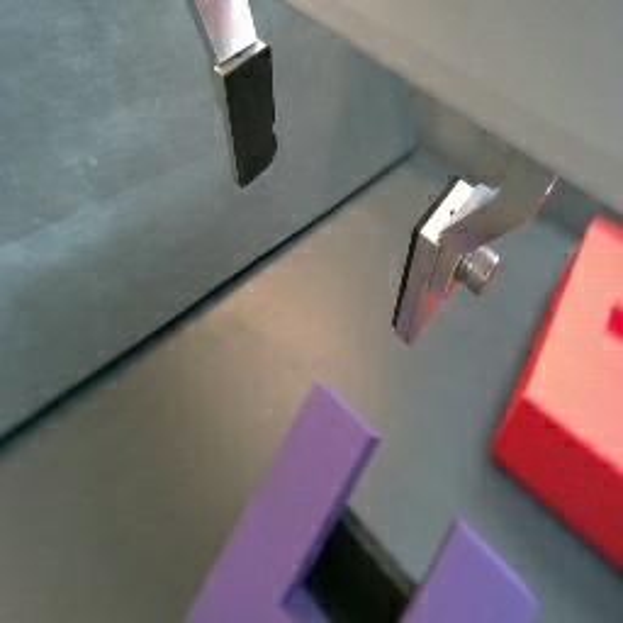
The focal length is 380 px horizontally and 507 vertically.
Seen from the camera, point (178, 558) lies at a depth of 20.8 cm.
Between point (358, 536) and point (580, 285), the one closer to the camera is point (358, 536).
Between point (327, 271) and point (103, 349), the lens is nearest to point (103, 349).
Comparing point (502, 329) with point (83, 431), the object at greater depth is point (502, 329).
